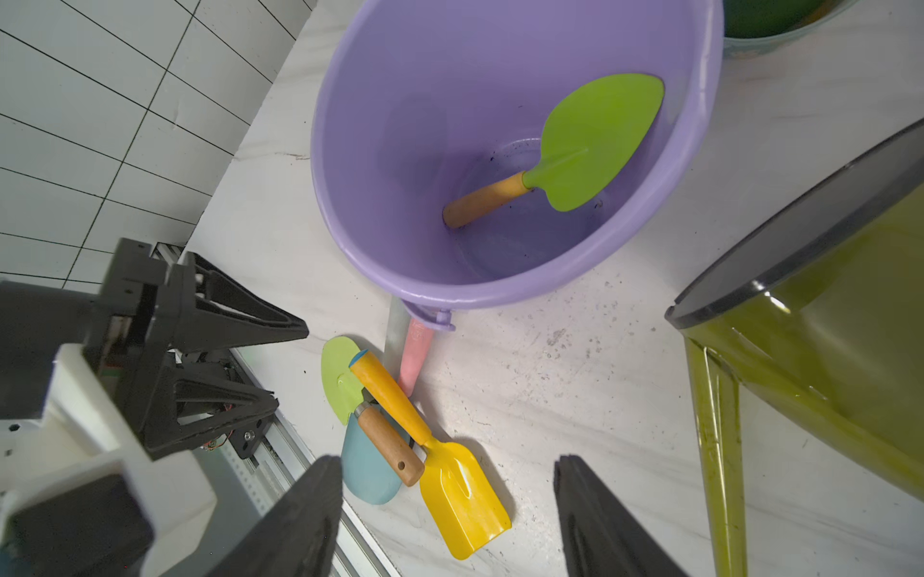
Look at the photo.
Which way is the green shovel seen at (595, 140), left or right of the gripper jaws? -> Right!
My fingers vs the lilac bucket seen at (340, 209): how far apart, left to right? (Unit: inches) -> 2.6 in left, more or less.
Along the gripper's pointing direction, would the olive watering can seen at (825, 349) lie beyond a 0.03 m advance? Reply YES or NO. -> YES.
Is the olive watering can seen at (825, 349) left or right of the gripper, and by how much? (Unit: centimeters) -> That's 19.0 cm right.
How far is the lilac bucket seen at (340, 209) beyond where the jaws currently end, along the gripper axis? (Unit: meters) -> 0.131 m in the pointing direction.
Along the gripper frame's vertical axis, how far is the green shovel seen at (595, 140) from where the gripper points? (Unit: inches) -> Move the gripper 2.9 in up.
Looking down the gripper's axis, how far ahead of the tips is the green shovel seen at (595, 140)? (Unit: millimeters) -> 169 mm.
